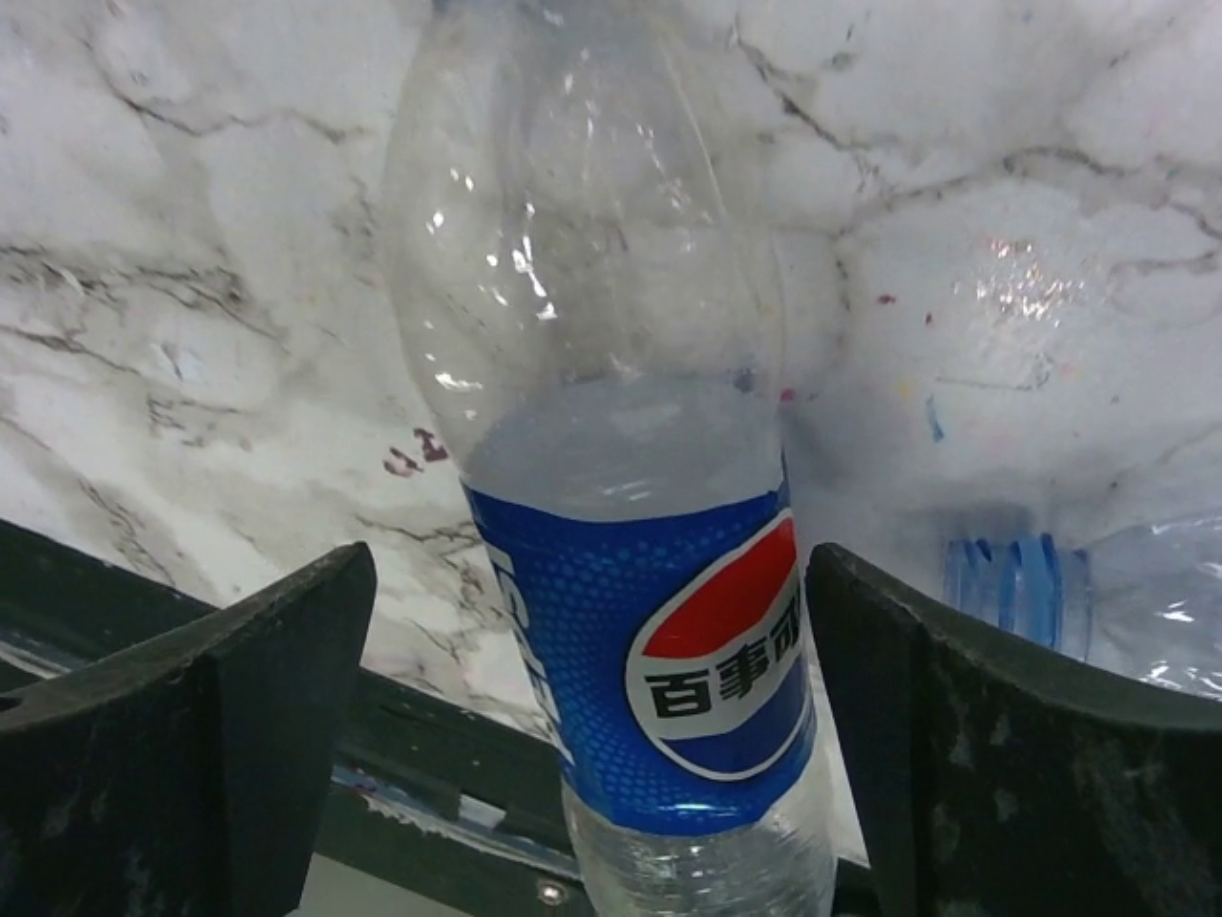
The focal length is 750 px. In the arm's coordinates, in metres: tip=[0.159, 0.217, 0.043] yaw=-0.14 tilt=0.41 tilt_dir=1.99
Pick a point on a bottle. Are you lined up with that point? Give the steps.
Bottle: pixel (579, 247)
Spot straight below the gripper: (587, 562)
Offset right in the picture: about -0.007 m
Offset up in the picture: about 0.056 m
Picture right, in the arm's axes = (cos(yaw), sin(yaw)) = (cos(-0.14), sin(-0.14)) = (0.990, -0.140)
Picture up, in the arm's axes = (-sin(yaw), cos(yaw)) = (0.140, 0.990)
Move = offset right * picture right + offset up * picture up = -0.007 * (0.990, -0.140) + 0.056 * (0.140, 0.990) = (0.001, 0.056) m
Target = tip + move = (0.159, 0.217) + (0.001, 0.056) = (0.160, 0.273) m
Length of the move = sqrt(0.001^2 + 0.056^2) = 0.056 m
Lined up (within 0.02 m)? 0.056 >= 0.02, so no
